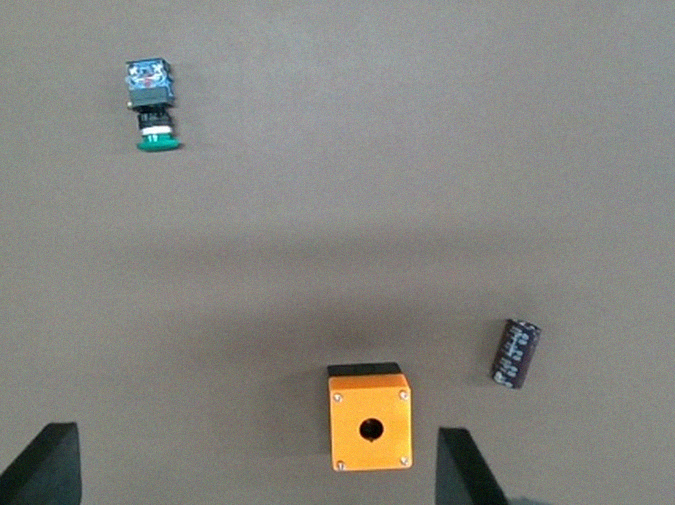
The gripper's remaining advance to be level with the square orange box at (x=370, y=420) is 15.0 inches.
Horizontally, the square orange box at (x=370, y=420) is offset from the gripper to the right.
